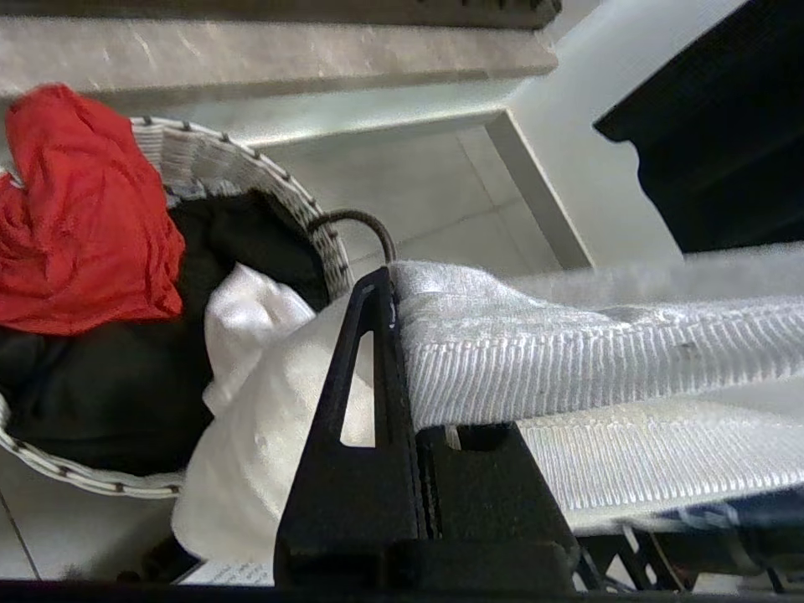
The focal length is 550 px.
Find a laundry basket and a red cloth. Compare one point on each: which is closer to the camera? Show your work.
Laundry basket: pixel (190, 152), depth ≈ 59.9 cm
Red cloth: pixel (67, 245), depth ≈ 44.4 cm
Compare the depths: 44.4 < 59.9
Closer to the camera: red cloth
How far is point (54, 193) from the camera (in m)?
0.439
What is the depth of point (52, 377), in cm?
42.7
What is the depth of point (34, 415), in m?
0.413
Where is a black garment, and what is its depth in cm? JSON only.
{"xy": [100, 388], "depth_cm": 44.0}
